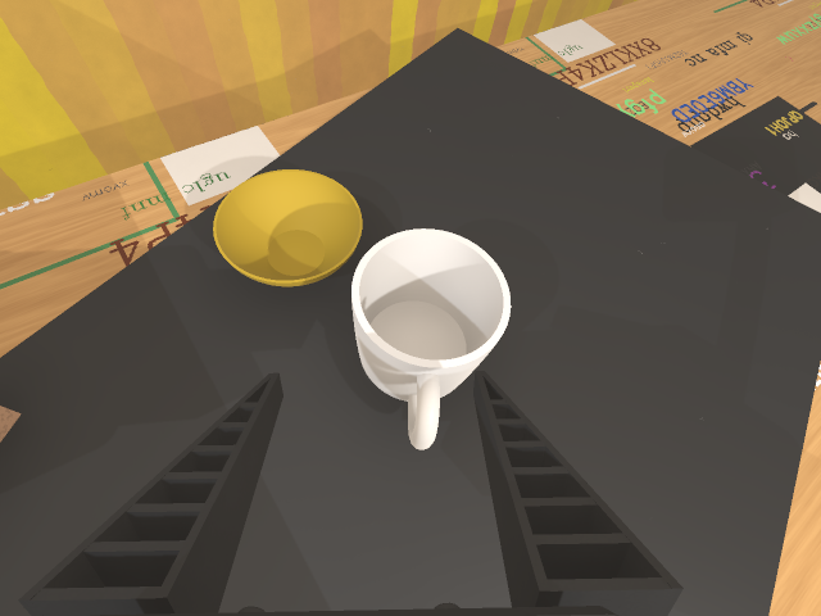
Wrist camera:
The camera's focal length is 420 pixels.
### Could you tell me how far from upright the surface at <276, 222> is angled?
about 47°

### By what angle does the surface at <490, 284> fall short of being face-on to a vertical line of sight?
about 88°

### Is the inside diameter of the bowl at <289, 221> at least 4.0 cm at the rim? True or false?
true

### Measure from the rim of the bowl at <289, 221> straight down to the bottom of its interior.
about 2.9 cm

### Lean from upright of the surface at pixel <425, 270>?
about 3°

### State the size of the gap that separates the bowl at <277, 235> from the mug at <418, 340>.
about 2.0 cm

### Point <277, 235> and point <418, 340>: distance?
about 11.4 cm

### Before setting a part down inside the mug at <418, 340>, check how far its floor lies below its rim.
about 6.0 cm

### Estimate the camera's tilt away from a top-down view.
about 29°

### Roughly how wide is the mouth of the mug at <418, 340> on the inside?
about 6.6 cm

